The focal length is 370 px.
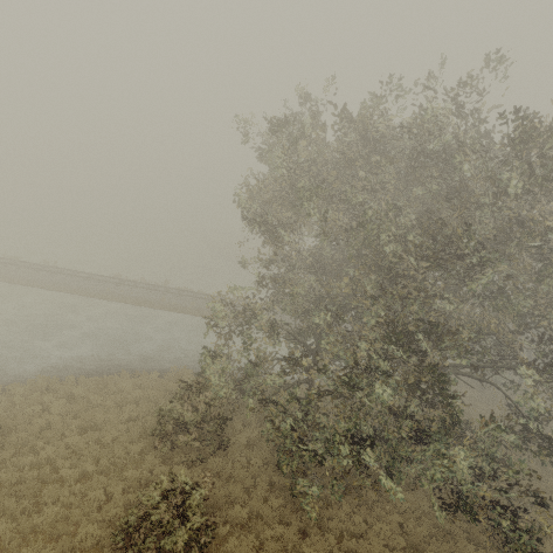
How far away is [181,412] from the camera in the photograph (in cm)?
1419

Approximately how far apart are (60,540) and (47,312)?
20.1 metres

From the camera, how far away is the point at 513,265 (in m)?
12.4

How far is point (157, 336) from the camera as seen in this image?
87.7 feet

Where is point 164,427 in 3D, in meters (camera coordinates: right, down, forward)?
(-4.40, 5.88, 14.11)

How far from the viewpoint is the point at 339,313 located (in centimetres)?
1360

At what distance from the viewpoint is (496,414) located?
26.1 metres

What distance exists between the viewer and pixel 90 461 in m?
13.2

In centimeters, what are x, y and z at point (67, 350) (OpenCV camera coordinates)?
(-1268, 446, 2166)

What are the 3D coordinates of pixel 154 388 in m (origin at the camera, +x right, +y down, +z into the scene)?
(-6.39, 5.88, 18.97)

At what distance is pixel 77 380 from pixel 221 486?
987 centimetres

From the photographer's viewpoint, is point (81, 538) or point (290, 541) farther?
point (290, 541)

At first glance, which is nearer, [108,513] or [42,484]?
[108,513]

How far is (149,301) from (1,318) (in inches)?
441

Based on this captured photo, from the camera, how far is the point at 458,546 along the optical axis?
13847mm

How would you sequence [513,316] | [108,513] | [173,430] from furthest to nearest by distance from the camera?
[173,430] > [513,316] > [108,513]

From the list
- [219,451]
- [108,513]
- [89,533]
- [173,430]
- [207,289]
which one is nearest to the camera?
[89,533]

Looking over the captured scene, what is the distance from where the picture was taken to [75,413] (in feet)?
52.3

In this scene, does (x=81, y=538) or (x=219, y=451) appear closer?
(x=81, y=538)
